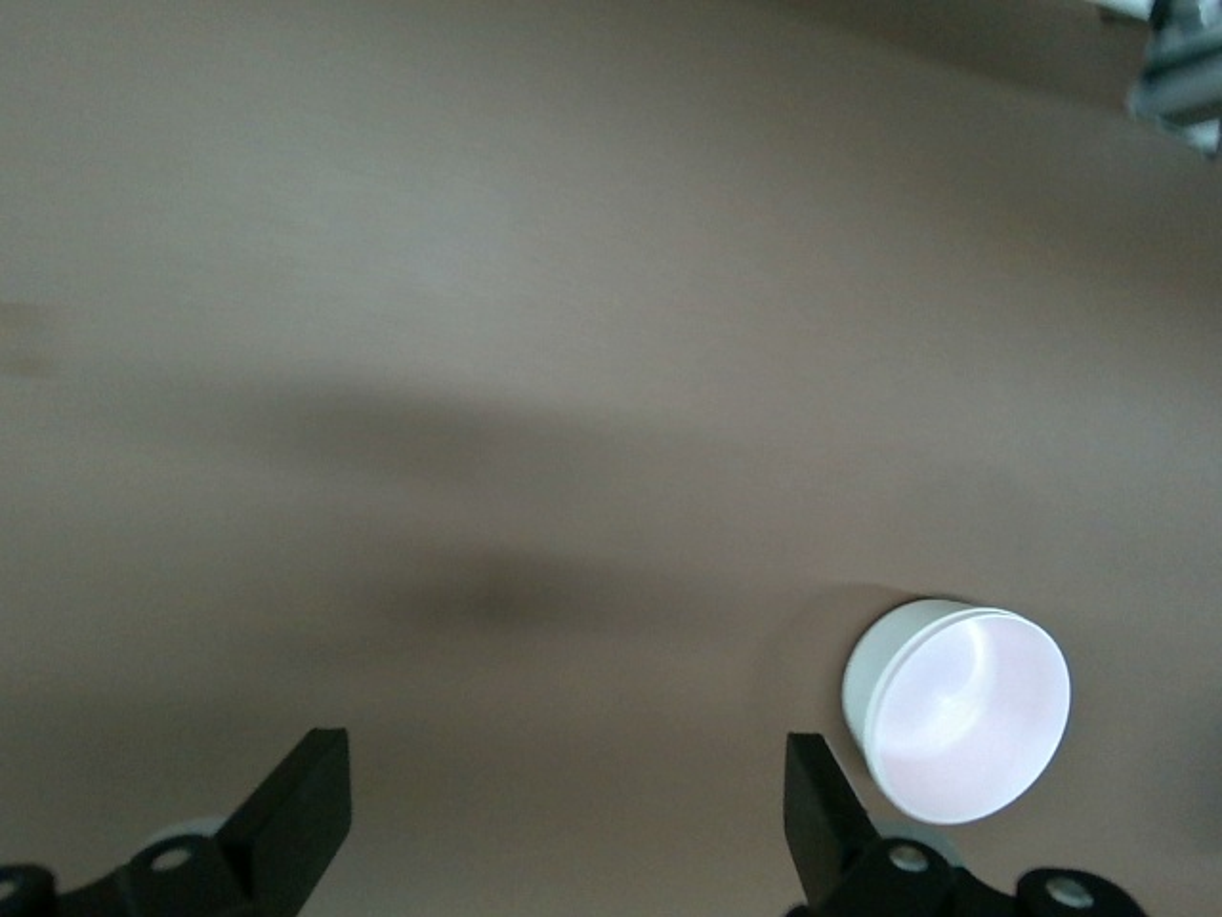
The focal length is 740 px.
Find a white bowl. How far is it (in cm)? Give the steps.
Pixel: (957, 688)
Edges: (864, 750), (1061, 652)
Apparent size = √((1061 - 864)² + (750 - 652)²) = 220 px
Physical size ≈ 12.5 cm
Depth = focal length × physical size / apparent size = 740 × 12.5 / 220 = 42.0 cm
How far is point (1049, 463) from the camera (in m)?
0.43
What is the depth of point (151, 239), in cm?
30.2
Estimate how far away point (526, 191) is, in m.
0.33
